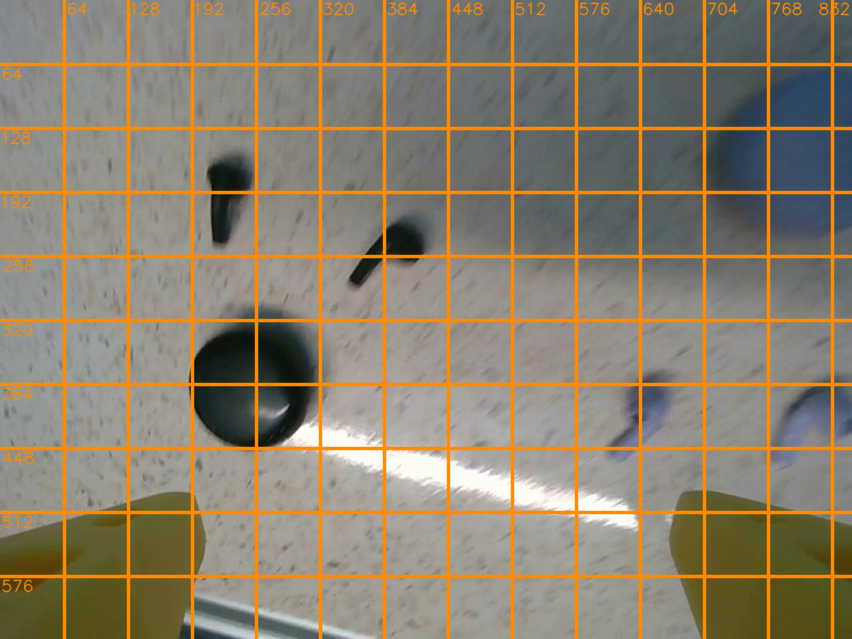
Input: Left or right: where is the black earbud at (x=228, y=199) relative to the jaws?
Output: left
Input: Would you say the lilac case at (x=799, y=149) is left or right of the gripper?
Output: right
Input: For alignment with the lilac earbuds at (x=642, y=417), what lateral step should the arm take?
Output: right by 7.5 centimetres
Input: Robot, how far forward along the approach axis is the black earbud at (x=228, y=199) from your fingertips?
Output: roughly 13.0 centimetres
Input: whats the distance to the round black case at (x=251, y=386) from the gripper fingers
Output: roughly 12.6 centimetres
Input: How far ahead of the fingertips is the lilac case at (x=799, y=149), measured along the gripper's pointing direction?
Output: roughly 9.1 centimetres
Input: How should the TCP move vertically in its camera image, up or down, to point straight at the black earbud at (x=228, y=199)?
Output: up
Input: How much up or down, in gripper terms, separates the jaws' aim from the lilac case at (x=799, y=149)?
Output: up by 5.1 centimetres
